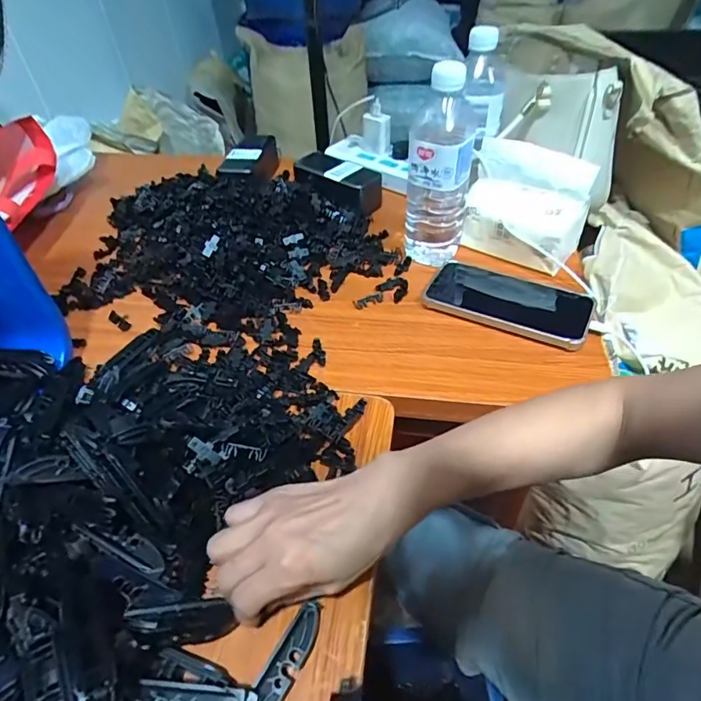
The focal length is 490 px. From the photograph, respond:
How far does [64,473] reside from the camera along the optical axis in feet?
1.161

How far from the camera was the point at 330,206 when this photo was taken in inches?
25.51

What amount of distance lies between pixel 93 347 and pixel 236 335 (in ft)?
0.510

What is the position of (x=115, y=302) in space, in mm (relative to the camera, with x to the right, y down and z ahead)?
(-272, -56, 567)

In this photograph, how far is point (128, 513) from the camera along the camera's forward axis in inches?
13.60

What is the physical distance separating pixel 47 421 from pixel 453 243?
0.462 metres

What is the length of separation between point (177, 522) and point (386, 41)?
147.2 centimetres

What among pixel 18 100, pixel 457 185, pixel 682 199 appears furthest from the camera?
pixel 18 100

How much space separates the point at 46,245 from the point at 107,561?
0.498 m

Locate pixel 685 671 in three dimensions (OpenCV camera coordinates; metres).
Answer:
(0.240, 0.230, 0.351)

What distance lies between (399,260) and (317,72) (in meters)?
0.680

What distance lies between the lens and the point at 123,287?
1.889 ft

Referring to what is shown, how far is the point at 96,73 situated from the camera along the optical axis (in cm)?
137.0

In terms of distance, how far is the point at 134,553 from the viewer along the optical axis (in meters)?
0.340

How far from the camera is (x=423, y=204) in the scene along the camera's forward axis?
0.556 metres

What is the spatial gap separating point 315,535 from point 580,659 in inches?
11.92

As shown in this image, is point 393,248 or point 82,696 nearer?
point 82,696

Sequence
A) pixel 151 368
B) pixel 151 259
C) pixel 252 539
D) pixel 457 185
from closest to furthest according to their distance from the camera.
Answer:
pixel 252 539
pixel 151 368
pixel 457 185
pixel 151 259

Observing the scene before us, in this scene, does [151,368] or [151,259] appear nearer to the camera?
[151,368]

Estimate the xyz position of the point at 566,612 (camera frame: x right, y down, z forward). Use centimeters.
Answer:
(19.7, 23.8, 44.6)

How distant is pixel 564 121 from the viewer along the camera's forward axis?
1.946 ft

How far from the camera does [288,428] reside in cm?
40.7

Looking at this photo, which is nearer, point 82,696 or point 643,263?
point 82,696
